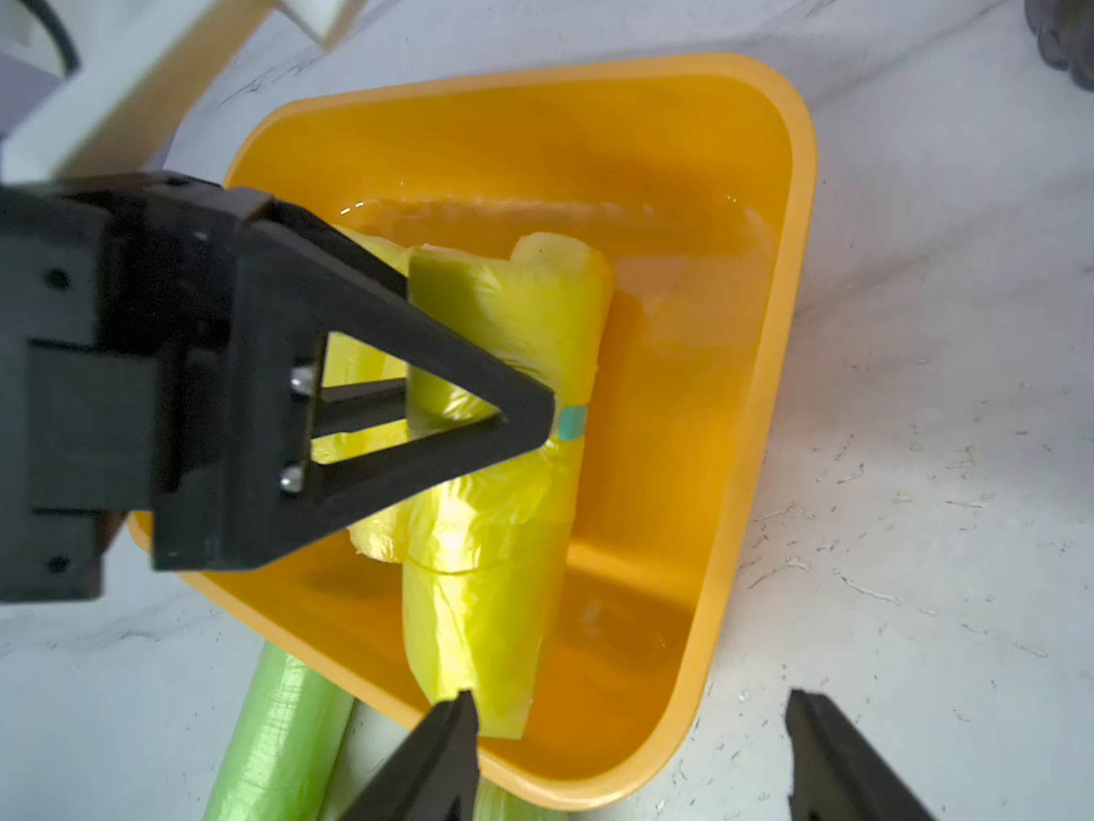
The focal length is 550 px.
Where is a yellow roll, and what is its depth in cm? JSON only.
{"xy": [529, 308], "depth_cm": 16.3}
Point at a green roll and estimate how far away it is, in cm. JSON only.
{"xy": [270, 786], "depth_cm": 25.8}
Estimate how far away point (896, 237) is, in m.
0.23
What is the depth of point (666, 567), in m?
0.24
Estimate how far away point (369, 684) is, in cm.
20.3
